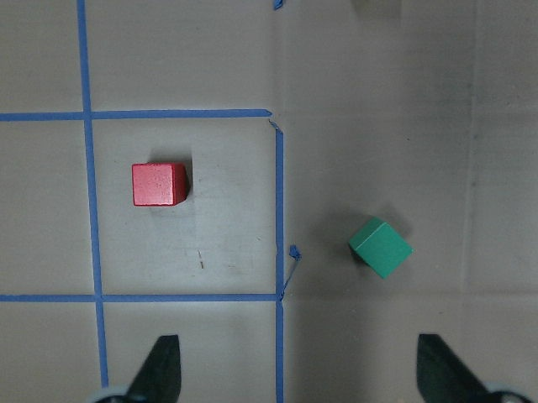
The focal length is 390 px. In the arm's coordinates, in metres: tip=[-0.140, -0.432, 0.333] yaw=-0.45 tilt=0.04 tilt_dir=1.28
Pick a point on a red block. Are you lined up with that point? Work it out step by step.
Red block: at (160, 182)
Spot straight below the gripper: (284, 227)
Offset right in the image ≈ -0.142 m
Offset up in the image ≈ 0.061 m
Image right, in the arm's axes = (cos(yaw), sin(yaw)) = (cos(-0.45), sin(-0.45)) = (0.900, -0.435)
Image up, in the arm's axes = (-sin(yaw), cos(yaw)) = (0.435, 0.900)
Move = offset right · image right + offset up · image up = -0.142 · (0.900, -0.435) + 0.061 · (0.435, 0.900) = (-0.101, 0.117) m
Target = tip + move = (-0.140, -0.432) + (-0.101, 0.117) = (-0.241, -0.315) m
Distance to move = √((-0.101)² + 0.117²) = 0.155 m
Lined up (within 0.02 m)? 0.155 ≥ 0.02, so no
